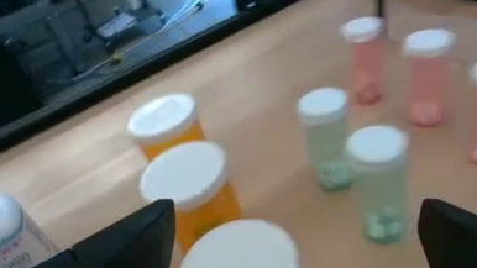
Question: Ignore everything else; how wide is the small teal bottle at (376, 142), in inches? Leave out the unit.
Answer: 0.9

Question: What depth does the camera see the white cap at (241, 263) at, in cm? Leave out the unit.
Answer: 14.4

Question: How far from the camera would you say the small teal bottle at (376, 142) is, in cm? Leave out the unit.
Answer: 18.5

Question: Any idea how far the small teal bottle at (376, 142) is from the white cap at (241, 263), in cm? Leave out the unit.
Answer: 8.6

